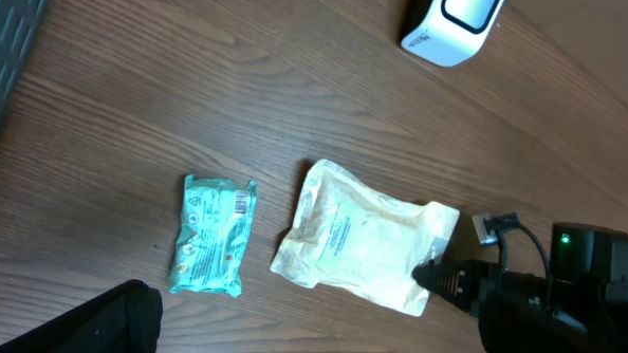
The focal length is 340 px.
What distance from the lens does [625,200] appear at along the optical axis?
2.134 feet

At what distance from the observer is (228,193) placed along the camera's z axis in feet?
1.18

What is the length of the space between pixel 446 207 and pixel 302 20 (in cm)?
30.6

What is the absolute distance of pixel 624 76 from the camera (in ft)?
1.85

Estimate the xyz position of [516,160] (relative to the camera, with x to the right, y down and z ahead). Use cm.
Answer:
(32.1, -2.6, 53.8)

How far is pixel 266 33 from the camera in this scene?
0.39 m

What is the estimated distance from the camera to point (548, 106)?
559mm

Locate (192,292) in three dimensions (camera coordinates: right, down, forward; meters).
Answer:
(-0.132, 0.126, 0.373)

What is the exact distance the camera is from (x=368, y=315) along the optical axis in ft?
1.49

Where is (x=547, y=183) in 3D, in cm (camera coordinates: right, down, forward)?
(39.2, 1.2, 56.8)

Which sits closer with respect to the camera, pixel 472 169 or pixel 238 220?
pixel 238 220

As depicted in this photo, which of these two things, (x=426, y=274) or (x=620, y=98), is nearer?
(x=426, y=274)

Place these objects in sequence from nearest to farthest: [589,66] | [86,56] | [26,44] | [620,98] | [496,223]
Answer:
[26,44], [86,56], [496,223], [589,66], [620,98]

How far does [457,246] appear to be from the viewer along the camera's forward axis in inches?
19.79

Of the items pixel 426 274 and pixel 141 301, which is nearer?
pixel 141 301

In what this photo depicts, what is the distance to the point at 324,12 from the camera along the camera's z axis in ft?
1.35

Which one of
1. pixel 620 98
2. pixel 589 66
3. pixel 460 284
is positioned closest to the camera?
pixel 460 284

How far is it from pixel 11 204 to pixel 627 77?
0.86 meters

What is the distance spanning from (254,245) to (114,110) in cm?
20.0

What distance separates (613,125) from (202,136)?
724 mm

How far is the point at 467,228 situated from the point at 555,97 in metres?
0.28

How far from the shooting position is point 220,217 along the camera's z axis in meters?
0.36

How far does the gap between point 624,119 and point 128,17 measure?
0.82 m
